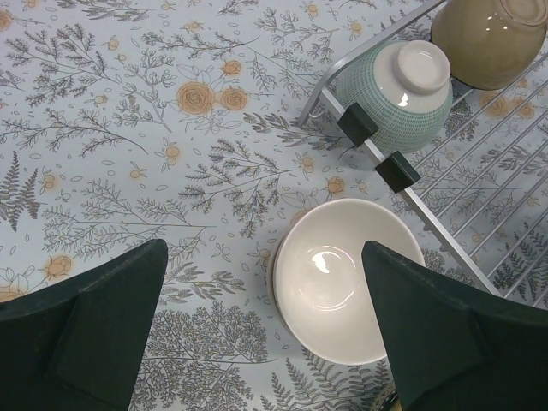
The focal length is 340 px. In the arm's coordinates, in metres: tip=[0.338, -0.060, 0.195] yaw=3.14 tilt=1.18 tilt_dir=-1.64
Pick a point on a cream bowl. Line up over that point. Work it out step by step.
Cream bowl: at (322, 299)
Spot straight below the gripper: (235, 281)
Error right in the image ≈ 0.072 m
Error up in the image ≈ -0.016 m
Image right, in the arm's axes = (cos(yaw), sin(yaw)) = (cos(3.14), sin(3.14)) = (-1.000, 0.002)
Image up, in the arm's axes = (-sin(yaw), cos(yaw)) = (-0.002, -1.000)
Move = error right × image right + error up × image up = 0.072 × (-1.000, 0.002) + (-0.016) × (-0.002, -1.000) = (-0.072, 0.016) m
Goal = tip + move = (0.338, -0.060) + (-0.072, 0.016) = (0.266, -0.044) m
Length of the move = √((-0.072)² + 0.016²) = 0.074 m
Lined up already (within 0.02 m)? 0.074 ≥ 0.02, so no
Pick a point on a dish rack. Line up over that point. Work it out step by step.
Dish rack: at (459, 197)
Spot straight below the gripper: (235, 281)
Error right in the image ≈ 0.240 m
Error up in the image ≈ 0.092 m
Image right, in the arm's axes = (cos(yaw), sin(yaw)) = (cos(3.14), sin(3.14)) = (-1.000, 0.002)
Image up, in the arm's axes = (-sin(yaw), cos(yaw)) = (-0.002, -1.000)
Move = error right × image right + error up × image up = 0.240 × (-1.000, 0.002) + 0.092 × (-0.002, -1.000) = (-0.240, -0.092) m
Goal = tip + move = (0.338, -0.060) + (-0.240, -0.092) = (0.098, -0.152) m
Length of the move = √((-0.240)² + (-0.092)²) = 0.257 m
Lined up already (within 0.02 m)? 0.257 ≥ 0.02, so no
